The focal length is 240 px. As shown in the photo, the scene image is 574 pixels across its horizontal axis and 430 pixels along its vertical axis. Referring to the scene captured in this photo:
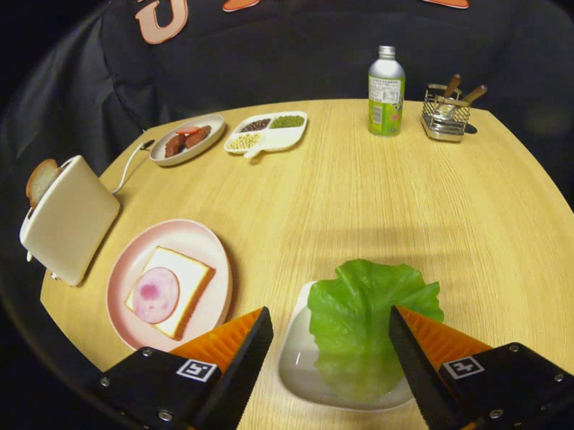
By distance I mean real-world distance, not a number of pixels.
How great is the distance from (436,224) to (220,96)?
82.5 cm

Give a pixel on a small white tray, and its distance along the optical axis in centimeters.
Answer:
(300, 363), 17.4 centimeters

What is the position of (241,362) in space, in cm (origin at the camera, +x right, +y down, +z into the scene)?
(-2.4, 7.4, 8.5)

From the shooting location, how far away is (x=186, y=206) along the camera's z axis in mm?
361

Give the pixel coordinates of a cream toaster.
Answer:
(70,218)

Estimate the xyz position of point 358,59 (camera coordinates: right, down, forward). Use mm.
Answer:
(165, -484, 488)

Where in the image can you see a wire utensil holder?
(446, 115)

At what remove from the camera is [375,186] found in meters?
0.300

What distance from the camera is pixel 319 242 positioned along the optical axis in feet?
0.857

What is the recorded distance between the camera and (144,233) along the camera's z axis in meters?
0.284

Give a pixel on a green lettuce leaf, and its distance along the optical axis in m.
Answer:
[364, 319], 0.136 m

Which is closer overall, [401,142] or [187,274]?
[187,274]

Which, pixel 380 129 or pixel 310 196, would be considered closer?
pixel 310 196

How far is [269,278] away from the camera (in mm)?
244

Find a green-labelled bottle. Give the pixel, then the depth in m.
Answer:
(385,95), 0.303 m

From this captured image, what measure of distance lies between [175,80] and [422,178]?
3.068ft

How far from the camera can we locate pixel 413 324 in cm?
10.5

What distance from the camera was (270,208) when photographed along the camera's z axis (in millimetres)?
313

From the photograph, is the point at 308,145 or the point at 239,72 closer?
the point at 308,145

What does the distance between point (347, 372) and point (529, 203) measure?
0.363 metres

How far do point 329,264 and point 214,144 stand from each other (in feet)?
1.322

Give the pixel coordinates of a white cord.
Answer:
(128,163)

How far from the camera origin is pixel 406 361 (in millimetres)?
87
